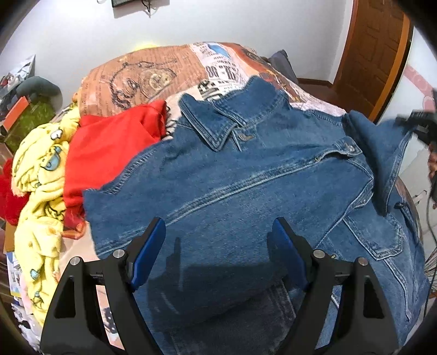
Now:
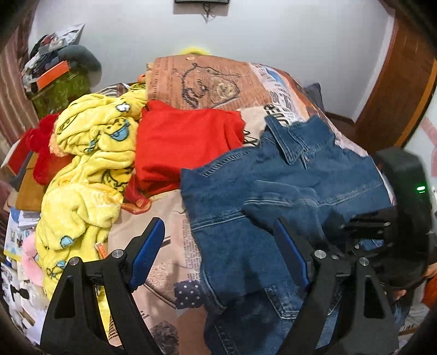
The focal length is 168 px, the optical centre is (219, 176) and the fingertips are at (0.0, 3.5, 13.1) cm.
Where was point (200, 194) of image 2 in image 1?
[93, 218]
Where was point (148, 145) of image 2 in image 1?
[71, 169]
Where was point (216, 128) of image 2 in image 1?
[133, 129]
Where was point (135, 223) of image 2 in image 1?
[75, 249]
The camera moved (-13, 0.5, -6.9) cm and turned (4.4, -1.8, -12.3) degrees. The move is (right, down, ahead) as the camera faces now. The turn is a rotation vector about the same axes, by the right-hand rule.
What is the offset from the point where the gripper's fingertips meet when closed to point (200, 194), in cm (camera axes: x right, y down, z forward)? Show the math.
Match in image 1: (93, 218)
Lens distortion: too large to triangulate
Estimated depth ≈ 24.2 cm
Right of the camera = (x − centre x) × depth ÷ focal length = (200 − 219) × 24.2 ÷ 168 = -2.7 cm
Down from the camera = (y − centre y) × depth ÷ focal length = (194 − 176) × 24.2 ÷ 168 = 2.6 cm
Offset = (right, down, depth) − fingertips = (-2.7, 2.6, 24.2) − (0.0, 3.5, 13.1) = (-2.7, -0.9, 11.1) cm
Between the fingers? no
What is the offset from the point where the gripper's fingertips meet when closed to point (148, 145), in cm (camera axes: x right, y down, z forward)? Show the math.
Match in image 1: (71, 169)
Lens distortion: too large to triangulate
Estimated depth ≈ 30.4 cm
Right of the camera ≈ -13.7 cm
Down from the camera ≈ -5.9 cm
Offset = (right, down, depth) − fingertips = (-13.7, -5.9, 30.4) − (0.0, 3.5, 13.1) = (-13.7, -9.4, 17.3) cm
Between the fingers? no
